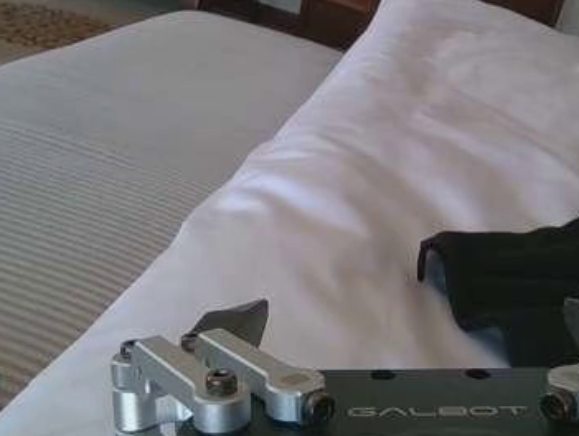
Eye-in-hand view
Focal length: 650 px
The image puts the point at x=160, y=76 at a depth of 104.5 cm.
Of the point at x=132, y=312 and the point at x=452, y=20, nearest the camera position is the point at x=132, y=312.
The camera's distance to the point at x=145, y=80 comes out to 101.8 cm.
